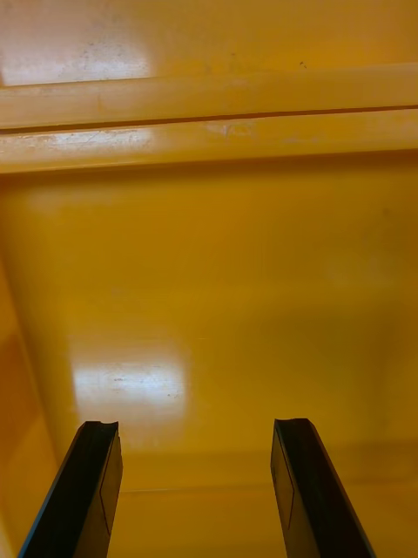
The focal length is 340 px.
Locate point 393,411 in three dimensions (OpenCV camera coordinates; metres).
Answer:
(0.150, 0.109, 0.264)

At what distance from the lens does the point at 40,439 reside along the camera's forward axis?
0.260 metres

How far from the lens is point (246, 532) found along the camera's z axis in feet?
0.889

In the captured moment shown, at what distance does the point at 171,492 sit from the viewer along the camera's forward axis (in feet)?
0.954

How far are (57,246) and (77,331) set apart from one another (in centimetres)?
6.2

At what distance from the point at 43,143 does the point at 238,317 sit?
157 millimetres

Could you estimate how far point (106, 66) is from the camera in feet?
0.606

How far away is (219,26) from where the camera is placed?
17.9cm

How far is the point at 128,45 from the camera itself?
0.182 metres

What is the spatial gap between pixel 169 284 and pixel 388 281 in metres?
0.146

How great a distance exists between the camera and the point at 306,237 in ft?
0.710

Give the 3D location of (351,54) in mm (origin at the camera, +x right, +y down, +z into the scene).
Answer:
(82, -117, 184)

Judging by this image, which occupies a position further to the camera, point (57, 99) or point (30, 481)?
point (30, 481)

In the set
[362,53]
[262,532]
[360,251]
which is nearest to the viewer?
[362,53]

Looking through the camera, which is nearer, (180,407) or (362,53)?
(362,53)

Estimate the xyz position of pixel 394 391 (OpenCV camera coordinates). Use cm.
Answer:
(14.7, 9.2, 25.8)

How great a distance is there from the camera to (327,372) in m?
0.251

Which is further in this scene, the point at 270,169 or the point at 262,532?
the point at 262,532

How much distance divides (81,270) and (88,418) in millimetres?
122

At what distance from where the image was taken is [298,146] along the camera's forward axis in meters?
0.139

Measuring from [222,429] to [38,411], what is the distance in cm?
14.2

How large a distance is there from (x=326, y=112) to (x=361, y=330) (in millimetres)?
161

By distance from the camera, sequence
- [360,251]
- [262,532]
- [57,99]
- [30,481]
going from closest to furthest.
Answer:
[57,99] < [360,251] < [30,481] < [262,532]
